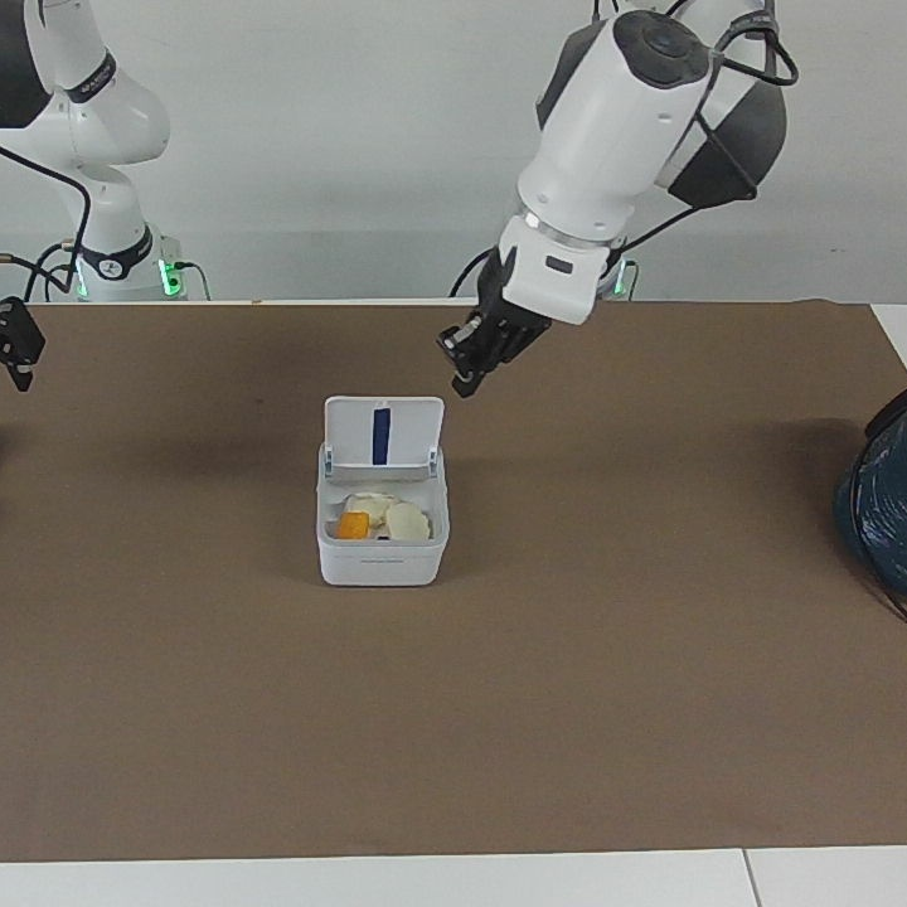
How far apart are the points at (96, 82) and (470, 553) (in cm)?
79.8
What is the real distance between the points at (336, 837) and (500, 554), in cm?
38.7
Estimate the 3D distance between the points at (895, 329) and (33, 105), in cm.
129.4
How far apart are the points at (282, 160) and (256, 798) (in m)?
1.380
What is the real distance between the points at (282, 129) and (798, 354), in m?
1.118
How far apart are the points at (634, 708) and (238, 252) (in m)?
1.468
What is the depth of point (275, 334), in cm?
120.9
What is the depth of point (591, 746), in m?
0.850
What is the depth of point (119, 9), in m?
1.457
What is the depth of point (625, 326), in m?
1.221
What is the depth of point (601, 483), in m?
1.055
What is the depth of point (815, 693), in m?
0.894
